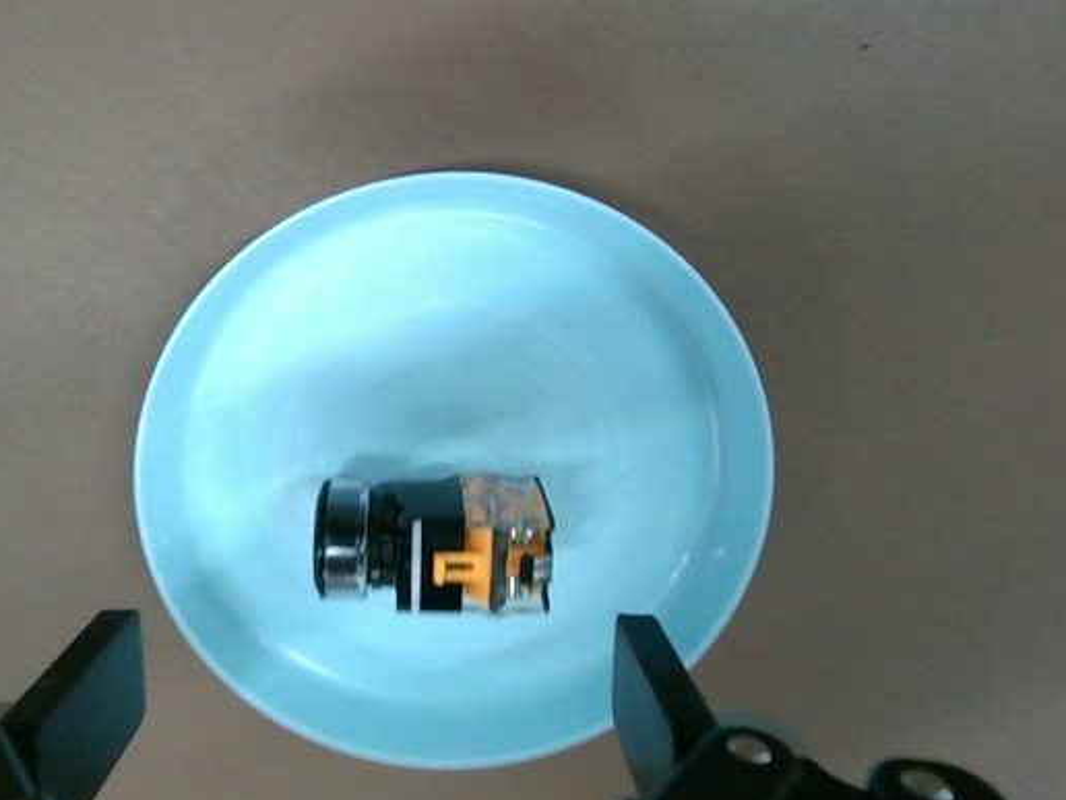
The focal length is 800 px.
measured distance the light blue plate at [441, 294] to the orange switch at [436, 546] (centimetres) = 7.1
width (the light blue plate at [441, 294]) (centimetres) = 18.5
